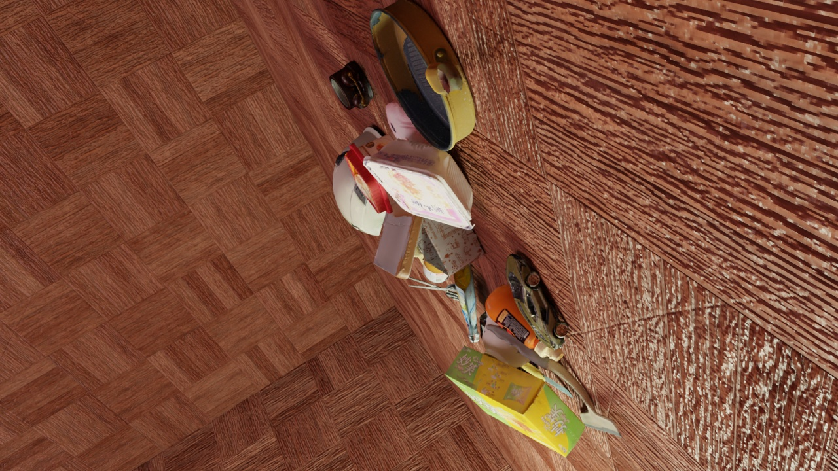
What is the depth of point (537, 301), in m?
0.87
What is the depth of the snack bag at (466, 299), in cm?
126.8
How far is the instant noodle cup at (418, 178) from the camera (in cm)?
89.7
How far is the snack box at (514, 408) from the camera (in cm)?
107.0
